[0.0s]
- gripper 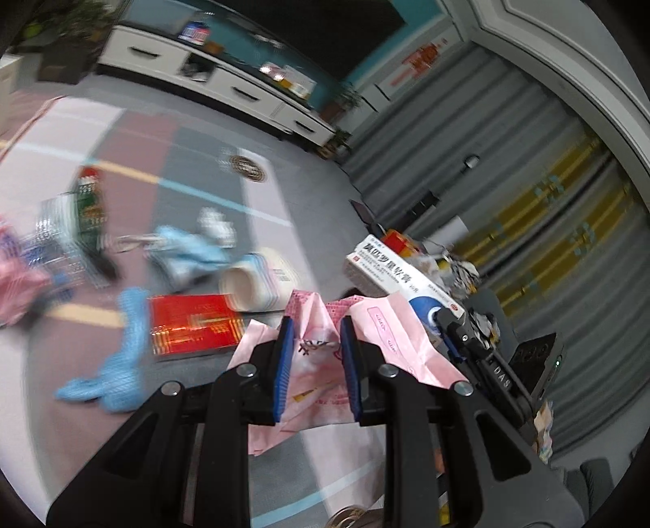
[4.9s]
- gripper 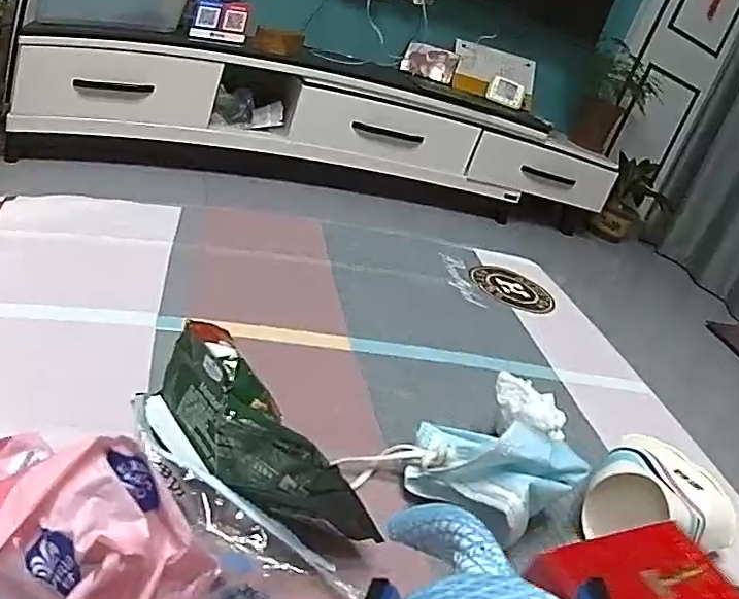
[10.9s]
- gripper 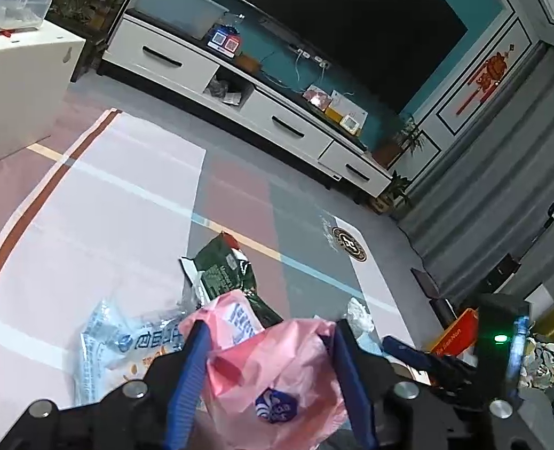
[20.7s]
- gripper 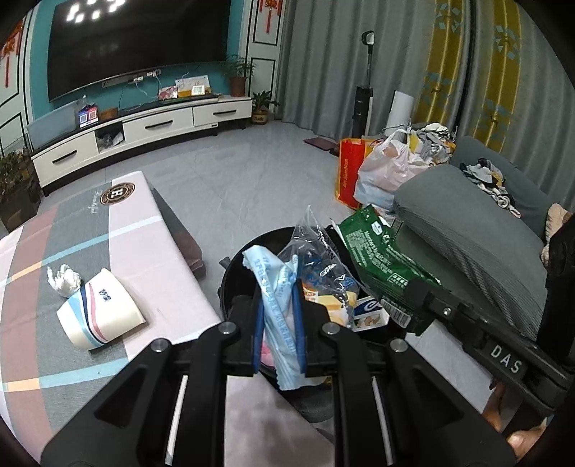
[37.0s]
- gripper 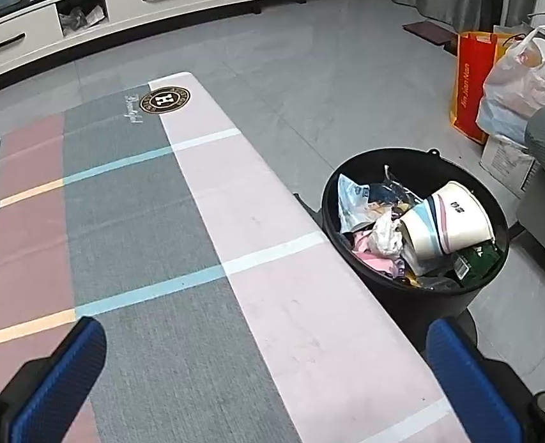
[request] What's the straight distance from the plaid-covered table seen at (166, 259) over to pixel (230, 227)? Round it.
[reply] roughly 3 inches
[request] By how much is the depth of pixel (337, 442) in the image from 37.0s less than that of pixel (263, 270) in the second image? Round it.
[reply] 7 inches
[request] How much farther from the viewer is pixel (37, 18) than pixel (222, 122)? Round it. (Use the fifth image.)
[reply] roughly 33 inches
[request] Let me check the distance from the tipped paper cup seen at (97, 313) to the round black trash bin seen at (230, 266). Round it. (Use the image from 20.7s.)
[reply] roughly 6 inches
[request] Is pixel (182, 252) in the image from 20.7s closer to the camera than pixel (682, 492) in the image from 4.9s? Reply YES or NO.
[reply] NO
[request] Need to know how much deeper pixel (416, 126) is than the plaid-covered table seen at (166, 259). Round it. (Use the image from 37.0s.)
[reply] roughly 34 inches
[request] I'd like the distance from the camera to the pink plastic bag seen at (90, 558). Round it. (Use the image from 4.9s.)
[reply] roughly 6 inches
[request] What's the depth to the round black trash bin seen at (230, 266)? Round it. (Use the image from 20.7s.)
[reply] roughly 10 inches
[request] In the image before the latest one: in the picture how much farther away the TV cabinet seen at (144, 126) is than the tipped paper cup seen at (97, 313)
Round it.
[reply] roughly 47 inches
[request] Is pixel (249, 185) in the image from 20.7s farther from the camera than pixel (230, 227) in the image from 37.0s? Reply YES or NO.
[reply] YES
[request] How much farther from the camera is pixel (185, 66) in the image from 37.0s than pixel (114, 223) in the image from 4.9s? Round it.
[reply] 43 inches
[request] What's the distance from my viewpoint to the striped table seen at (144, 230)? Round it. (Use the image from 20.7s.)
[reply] roughly 11 inches
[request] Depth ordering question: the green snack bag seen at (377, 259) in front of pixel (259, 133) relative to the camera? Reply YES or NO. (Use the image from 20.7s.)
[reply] YES
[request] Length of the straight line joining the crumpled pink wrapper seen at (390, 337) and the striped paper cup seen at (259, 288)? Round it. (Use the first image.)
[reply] roughly 6 inches
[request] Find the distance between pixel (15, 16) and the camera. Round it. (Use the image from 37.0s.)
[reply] roughly 52 inches
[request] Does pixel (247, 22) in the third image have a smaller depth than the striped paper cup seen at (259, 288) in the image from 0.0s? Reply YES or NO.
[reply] NO
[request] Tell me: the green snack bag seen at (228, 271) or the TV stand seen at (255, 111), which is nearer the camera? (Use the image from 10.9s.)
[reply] the green snack bag
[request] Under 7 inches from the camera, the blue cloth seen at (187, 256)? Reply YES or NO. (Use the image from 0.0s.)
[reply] NO
